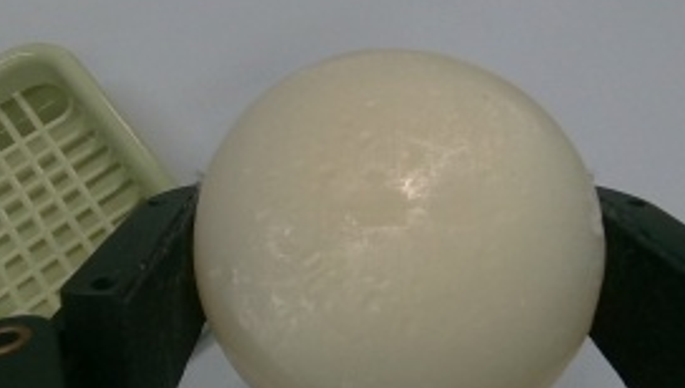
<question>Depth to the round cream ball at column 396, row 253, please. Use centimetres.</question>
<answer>7.1 centimetres from the camera.</answer>
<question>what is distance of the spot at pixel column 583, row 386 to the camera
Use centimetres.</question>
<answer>The spot at pixel column 583, row 386 sits about 17.0 centimetres away.</answer>
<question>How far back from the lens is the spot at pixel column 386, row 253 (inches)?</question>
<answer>2.8 inches from the camera.</answer>
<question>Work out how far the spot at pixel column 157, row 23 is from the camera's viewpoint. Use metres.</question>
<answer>I'd estimate 0.241 metres.</answer>
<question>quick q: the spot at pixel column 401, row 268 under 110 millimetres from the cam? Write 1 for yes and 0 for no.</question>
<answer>1</answer>
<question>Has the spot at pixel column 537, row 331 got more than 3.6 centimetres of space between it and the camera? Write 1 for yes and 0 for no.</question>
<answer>1</answer>
